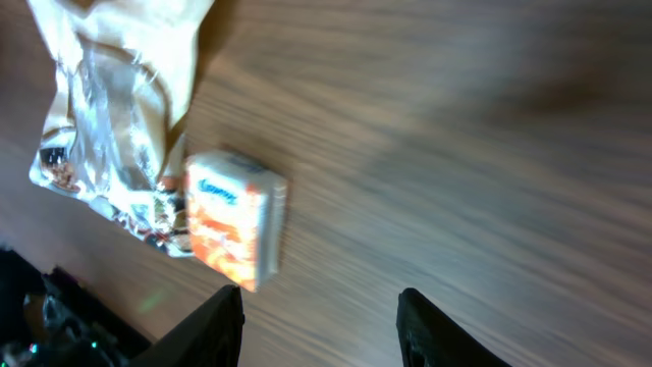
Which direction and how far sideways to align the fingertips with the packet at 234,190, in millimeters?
45 mm to the left
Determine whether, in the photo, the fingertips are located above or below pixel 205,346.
above
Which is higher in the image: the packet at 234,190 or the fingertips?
the packet at 234,190
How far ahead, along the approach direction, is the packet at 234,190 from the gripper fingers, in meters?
0.079 m
